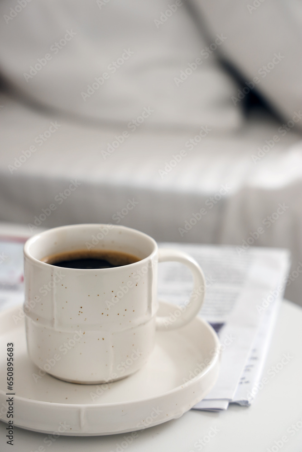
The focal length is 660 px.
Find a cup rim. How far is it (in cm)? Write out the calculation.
Pixel: (91, 225)
Endpoints: (23, 248), (157, 245)
Size in pixels = sqrt((157 - 23)^2 + (248 - 245)^2) = 134 px
Actual size ≈ 8.2 cm
Depth = focal length * actual size / size in pixels = 660 * 8.2 / 134 = 40.4 cm
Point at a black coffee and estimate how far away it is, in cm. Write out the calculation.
Pixel: (90, 259)
Endpoints: (40, 259), (138, 258)
Size in pixels = sqrt((138 - 40)^2 + (259 - 258)^2) = 98 px
Actual size ≈ 6.3 cm
Depth = focal length * actual size / size in pixels = 660 * 6.3 / 98 = 42.4 cm
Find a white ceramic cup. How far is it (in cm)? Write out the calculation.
Pixel: (98, 304)
Endpoints: (27, 341), (189, 256)
Size in pixels = sqrt((189 - 27)^2 + (341 - 256)^2) = 183 px
Actual size ≈ 10.7 cm
Depth = focal length * actual size / size in pixels = 660 * 10.7 / 183 = 38.6 cm
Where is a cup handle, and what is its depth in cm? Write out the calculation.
Pixel: (194, 297)
Endpoints: (179, 327), (185, 252)
Size in pixels = sqrt((185 - 179)^2 + (327 - 252)^2) = 75 px
Actual size ≈ 4.8 cm
Depth = focal length * actual size / size in pixels = 660 * 4.8 / 75 = 42.2 cm
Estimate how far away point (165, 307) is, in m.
0.471
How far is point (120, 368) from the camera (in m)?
0.391
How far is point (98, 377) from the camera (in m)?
0.388
